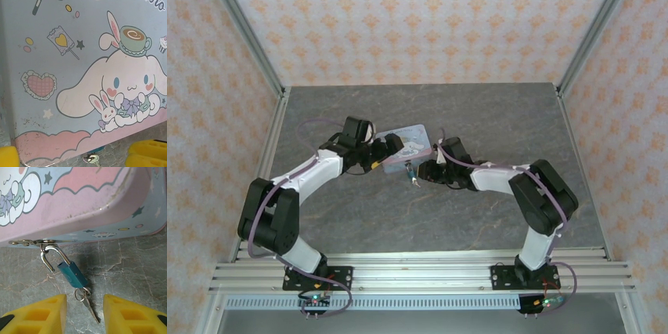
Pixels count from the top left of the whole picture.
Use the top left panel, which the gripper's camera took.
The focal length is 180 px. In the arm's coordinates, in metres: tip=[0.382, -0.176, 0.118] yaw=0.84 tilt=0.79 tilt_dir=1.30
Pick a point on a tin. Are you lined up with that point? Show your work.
Tin: at (89, 61)
Going straight down, the gripper lands at: (76, 138)
Offset right in the picture ≈ 0.012 m
Offset up in the picture ≈ 0.050 m
Picture right, in the arm's axes = (cos(yaw), sin(yaw)) = (cos(0.84), sin(0.84)) = (0.667, 0.745)
Picture up, in the arm's axes = (-sin(yaw), cos(yaw)) = (-0.745, 0.667)
Move = offset right × picture right + offset up × picture up = 0.012 × (0.667, 0.745) + 0.050 × (-0.745, 0.667) = (-0.029, 0.042) m
Target = tip + move = (0.382, -0.176) + (-0.029, 0.042) = (0.353, -0.134) m
Distance to move = √((-0.029)² + 0.042²) = 0.051 m
Lined up (within 0.02 m)? 0.051 ≥ 0.02, so no
